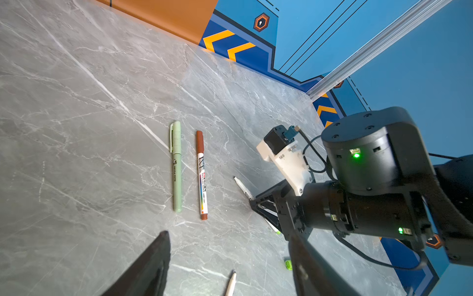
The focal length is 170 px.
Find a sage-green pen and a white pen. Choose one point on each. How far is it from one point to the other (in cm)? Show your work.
Sage-green pen: pixel (175, 133), depth ≈ 27.3 cm
White pen: pixel (242, 186), depth ≈ 30.8 cm
Difference in the image plane ≈ 14.5 cm
Depth difference = 30.8 - 27.3 = 3.5 cm
Straight-line distance = sqrt(difference in the image plane^2 + depth difference^2) = sqrt(14.5^2 + 3.5^2) = 14.9 cm
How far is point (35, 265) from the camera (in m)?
0.147
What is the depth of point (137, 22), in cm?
34.7
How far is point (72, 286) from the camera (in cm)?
15.4
